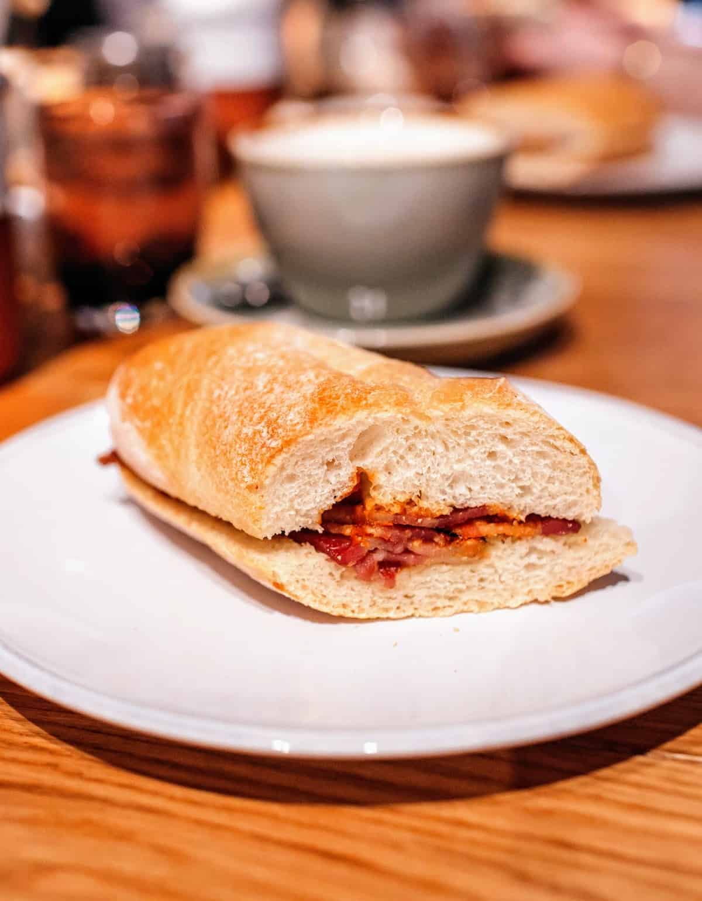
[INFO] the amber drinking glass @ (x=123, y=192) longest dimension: 8.7 cm
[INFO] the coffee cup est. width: 8.3 cm
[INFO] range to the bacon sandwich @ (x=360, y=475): 37.9 cm
